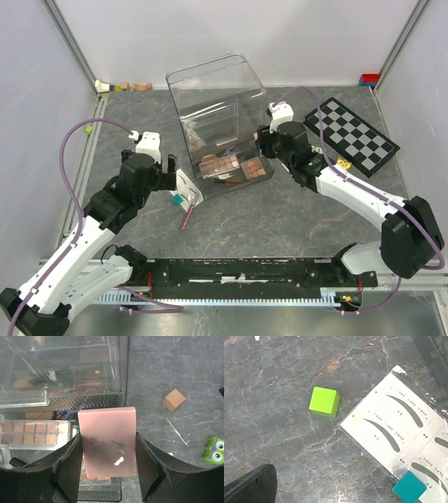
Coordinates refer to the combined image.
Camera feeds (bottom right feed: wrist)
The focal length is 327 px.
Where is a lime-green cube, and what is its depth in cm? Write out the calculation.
Pixel: (324, 401)
Endpoints: (310, 397), (339, 404)
Size in the image = sqrt((339 - 310)^2 + (404 - 397)^2) = 30 px
Physical size ≈ 3.0 cm
Distance from the camera = focal length * physical size / size in the image = 327 * 3.0 / 30 = 32.7 cm
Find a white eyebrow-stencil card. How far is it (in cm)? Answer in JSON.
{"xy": [418, 441], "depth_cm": 34.4}
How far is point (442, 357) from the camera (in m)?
0.308
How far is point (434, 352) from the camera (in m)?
0.342
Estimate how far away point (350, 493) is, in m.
0.340
